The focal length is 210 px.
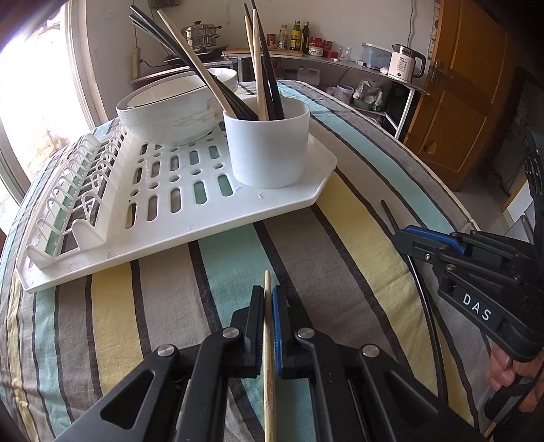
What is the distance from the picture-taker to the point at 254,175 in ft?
0.524

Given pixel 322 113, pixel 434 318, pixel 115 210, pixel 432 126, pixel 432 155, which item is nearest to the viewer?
pixel 434 318

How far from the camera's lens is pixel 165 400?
0.045m

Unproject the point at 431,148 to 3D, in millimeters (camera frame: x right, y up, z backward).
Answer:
(1199, 664, -1086)

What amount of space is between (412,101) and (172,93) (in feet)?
4.347

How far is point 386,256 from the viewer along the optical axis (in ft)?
0.488

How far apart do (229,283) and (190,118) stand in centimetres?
16.4

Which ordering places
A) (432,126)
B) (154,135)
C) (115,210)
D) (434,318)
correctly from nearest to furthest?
(434,318)
(115,210)
(154,135)
(432,126)

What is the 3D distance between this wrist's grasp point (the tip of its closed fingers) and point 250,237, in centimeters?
4.4

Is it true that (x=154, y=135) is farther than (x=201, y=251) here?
Yes

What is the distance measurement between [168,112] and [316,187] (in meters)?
0.155

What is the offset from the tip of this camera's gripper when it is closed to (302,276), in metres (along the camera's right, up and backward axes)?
(0.022, 0.009, -0.008)

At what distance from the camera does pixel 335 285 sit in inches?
5.32

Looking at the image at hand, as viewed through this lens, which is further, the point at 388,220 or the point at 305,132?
the point at 388,220

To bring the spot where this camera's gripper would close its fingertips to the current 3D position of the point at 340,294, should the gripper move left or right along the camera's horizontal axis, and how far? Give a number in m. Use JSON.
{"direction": "right", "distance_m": 0.048}

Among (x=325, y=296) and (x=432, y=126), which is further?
(x=432, y=126)

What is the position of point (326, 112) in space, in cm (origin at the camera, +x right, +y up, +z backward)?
(9.9, 21.7, -30.5)

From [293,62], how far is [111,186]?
1.474 meters

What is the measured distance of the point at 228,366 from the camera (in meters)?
0.065

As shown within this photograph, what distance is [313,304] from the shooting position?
0.417 feet

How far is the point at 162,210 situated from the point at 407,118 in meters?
1.471

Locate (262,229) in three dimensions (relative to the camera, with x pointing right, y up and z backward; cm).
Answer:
(-0.5, 0.6, -15.9)

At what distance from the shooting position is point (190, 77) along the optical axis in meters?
0.212

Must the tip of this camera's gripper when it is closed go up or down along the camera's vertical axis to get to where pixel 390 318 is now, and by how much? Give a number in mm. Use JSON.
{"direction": "down", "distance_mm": 21}

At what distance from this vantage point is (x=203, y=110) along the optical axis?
17.4 centimetres

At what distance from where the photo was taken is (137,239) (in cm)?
13.9

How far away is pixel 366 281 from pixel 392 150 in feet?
0.732
